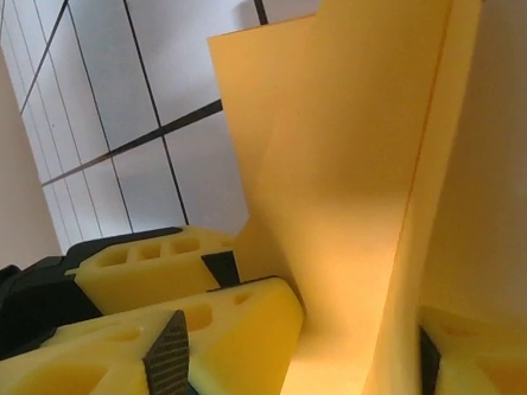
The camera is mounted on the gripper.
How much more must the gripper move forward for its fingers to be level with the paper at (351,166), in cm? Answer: 2.1 centimetres
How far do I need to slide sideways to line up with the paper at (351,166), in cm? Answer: right: 1.3 centimetres
